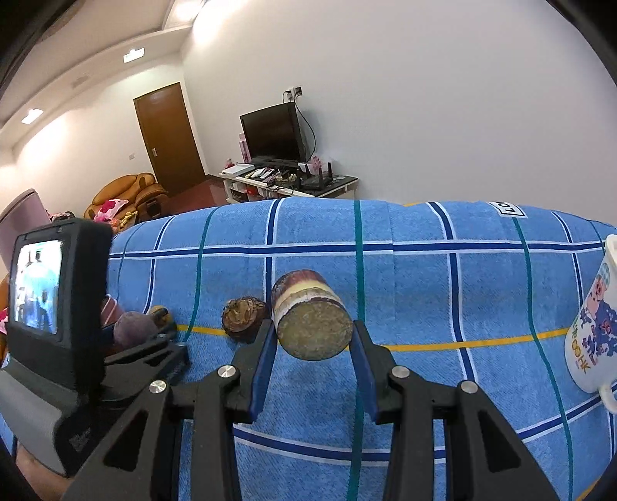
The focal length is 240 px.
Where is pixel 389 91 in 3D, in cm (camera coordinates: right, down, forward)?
(39.4, -88.2, 91.3)

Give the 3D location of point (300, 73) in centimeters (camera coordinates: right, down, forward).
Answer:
(-8.0, -132.4, 123.4)

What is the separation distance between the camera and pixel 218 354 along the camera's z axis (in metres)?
0.175

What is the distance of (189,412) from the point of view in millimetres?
61

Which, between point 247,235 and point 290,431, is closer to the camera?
point 290,431

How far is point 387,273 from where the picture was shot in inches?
7.01

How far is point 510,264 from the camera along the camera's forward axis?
147mm

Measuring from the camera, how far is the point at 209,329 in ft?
0.646

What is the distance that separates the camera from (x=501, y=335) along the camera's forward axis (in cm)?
13.9

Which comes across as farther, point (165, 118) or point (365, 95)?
point (165, 118)

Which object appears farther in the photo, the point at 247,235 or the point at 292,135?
the point at 292,135

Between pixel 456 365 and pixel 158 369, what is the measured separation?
192 mm

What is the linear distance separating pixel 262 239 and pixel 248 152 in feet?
7.471

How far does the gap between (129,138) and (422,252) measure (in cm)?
457.6

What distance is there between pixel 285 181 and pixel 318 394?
1.504 meters

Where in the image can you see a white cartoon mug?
(594, 332)

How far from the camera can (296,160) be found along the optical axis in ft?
5.178

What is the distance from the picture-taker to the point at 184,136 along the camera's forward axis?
3.338 metres
